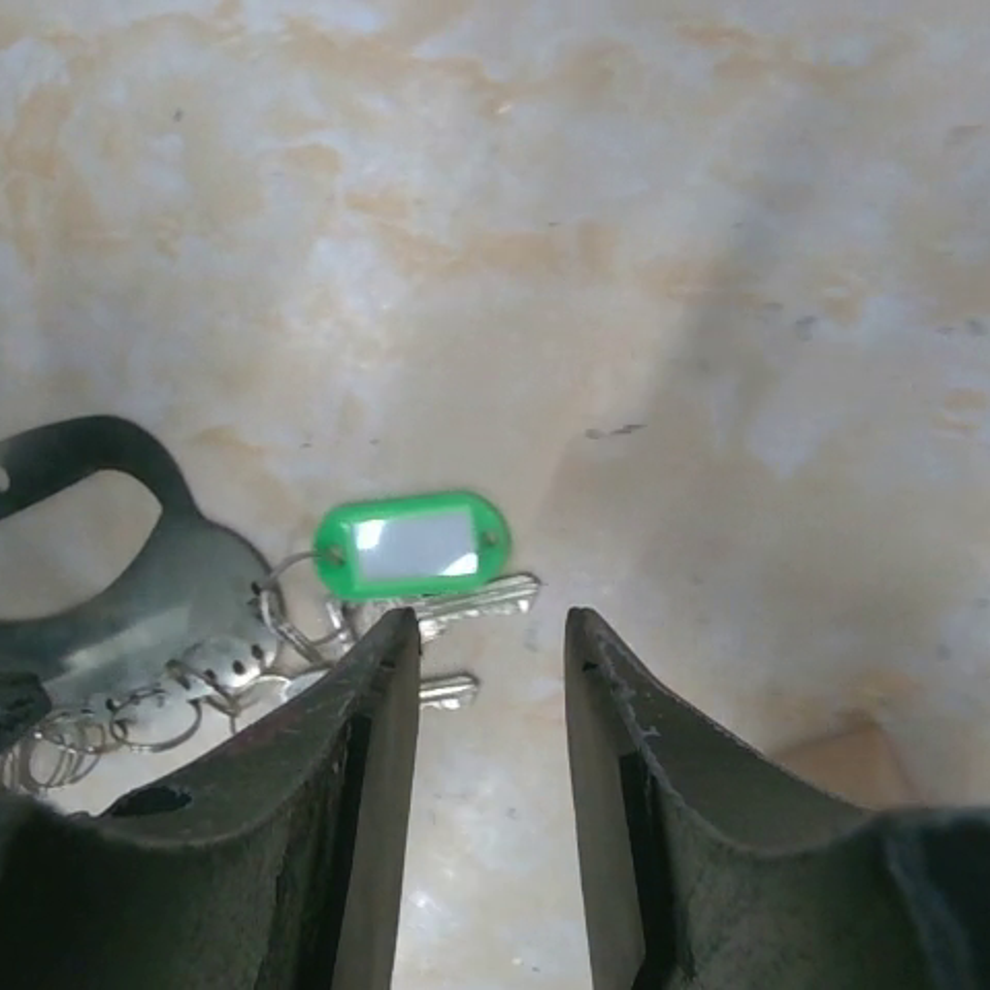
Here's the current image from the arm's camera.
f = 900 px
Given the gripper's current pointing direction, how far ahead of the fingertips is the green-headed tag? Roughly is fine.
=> 4 cm
